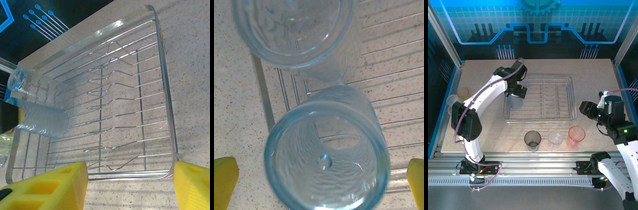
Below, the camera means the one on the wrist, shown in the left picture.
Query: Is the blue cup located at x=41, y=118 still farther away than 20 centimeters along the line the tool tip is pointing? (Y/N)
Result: Y
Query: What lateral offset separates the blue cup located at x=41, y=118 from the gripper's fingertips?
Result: left by 211 millimeters
